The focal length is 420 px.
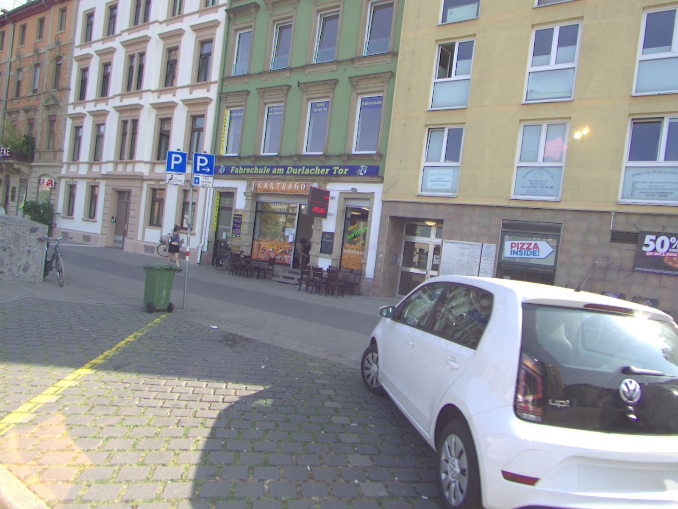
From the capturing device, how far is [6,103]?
32.9m

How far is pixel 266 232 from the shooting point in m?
20.3

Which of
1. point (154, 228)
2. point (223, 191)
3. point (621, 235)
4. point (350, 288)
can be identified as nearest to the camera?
point (621, 235)

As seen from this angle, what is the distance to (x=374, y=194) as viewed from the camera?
14.8m

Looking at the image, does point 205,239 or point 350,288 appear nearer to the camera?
point 350,288

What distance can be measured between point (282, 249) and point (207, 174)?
8713 mm

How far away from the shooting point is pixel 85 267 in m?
15.2

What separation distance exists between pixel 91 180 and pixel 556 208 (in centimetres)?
2508

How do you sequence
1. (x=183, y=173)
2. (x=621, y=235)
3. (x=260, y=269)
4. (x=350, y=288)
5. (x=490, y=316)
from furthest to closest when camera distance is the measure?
(x=260, y=269), (x=350, y=288), (x=621, y=235), (x=183, y=173), (x=490, y=316)

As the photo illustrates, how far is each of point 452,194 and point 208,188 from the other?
7.64 meters

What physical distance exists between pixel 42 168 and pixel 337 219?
23841 millimetres

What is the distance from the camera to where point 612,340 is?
2.34 m

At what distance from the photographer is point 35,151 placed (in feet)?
96.6

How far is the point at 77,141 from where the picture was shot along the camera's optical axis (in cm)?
2770

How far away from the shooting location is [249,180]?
59.6 feet

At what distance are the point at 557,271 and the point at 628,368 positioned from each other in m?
9.14

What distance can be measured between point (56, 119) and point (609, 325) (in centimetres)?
3362

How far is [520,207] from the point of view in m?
11.9

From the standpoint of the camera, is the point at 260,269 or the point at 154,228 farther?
the point at 154,228

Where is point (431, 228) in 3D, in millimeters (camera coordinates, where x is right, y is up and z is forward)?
(3911, 1039, 17456)

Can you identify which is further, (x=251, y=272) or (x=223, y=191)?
(x=223, y=191)

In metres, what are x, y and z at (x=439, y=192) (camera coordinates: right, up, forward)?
(3.28, 1.94, 13.51)

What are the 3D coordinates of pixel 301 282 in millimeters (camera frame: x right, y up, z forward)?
(-1413, -1046, 16260)
